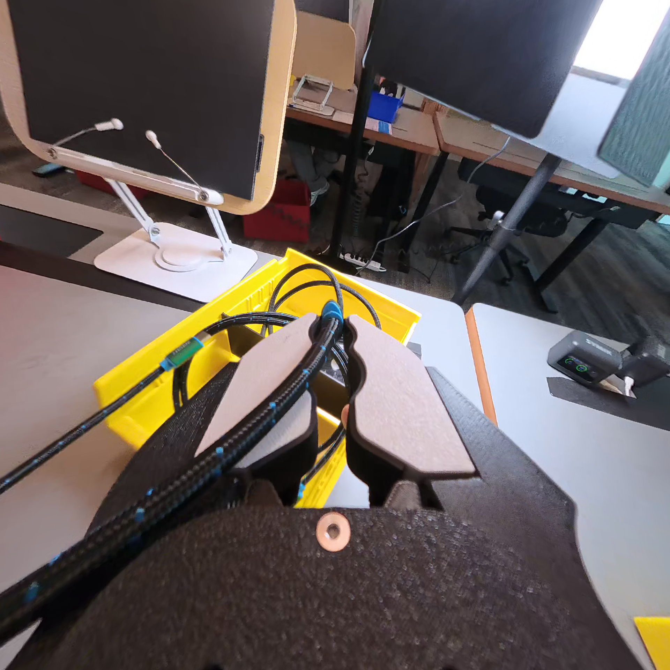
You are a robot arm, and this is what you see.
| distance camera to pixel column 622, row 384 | 476 millimeters |
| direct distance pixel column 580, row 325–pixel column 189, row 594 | 2469 millimeters |
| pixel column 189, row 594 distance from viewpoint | 42 millimeters |
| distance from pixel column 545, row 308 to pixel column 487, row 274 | 435 millimeters |
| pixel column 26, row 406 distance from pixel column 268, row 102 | 426 millimeters |
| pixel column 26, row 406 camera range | 305 millimeters |
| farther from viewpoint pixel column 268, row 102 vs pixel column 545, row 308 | Pixel column 545, row 308 |
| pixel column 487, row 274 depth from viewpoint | 2062 millimeters |
